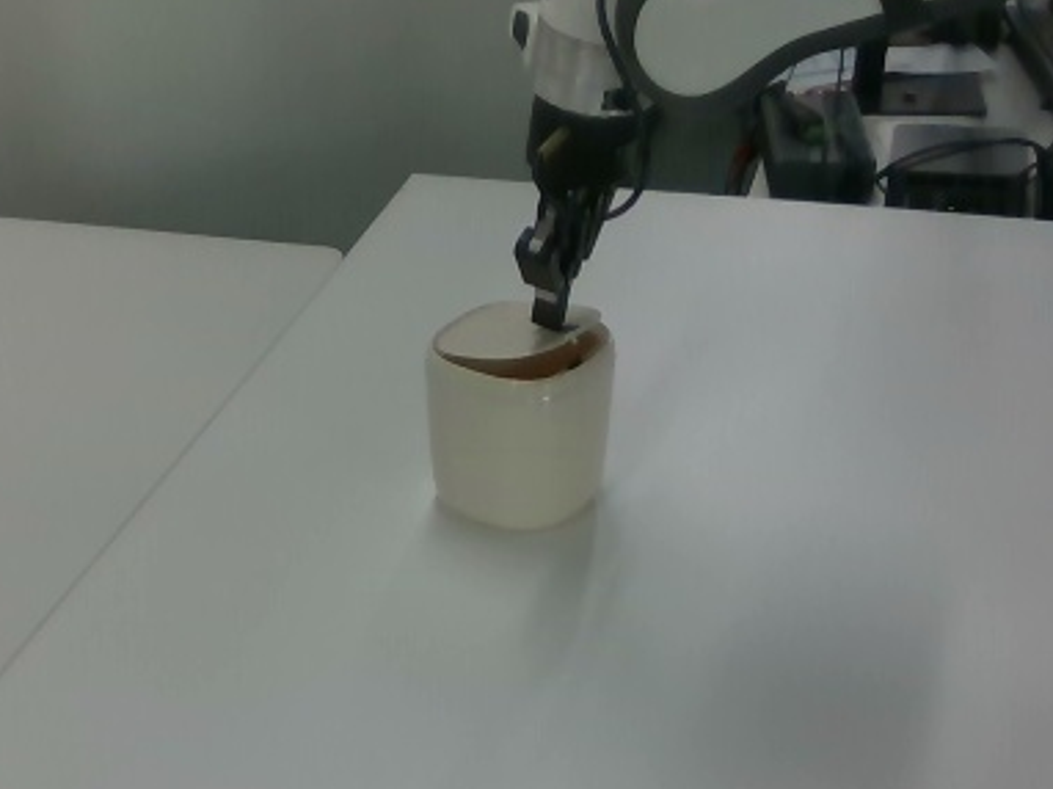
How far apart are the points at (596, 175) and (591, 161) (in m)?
0.01
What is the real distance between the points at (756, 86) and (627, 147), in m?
0.18
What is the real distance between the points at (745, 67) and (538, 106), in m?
0.21
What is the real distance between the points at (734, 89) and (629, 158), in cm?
18.3
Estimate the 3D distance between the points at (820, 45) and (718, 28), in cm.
5.6
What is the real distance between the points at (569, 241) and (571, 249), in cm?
0.8
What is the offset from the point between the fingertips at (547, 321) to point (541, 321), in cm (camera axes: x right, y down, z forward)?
-0.6, 0.2, -1.3
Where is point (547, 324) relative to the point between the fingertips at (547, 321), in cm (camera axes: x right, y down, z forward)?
-0.2, 0.5, -1.4
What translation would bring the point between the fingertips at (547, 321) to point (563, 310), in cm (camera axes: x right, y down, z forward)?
1.1, -0.6, -1.0
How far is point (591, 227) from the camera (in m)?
1.20
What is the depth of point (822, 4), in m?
0.91
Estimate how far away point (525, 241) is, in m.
1.15
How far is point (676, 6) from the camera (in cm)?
93.6
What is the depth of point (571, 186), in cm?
113.6
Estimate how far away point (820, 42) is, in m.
0.93
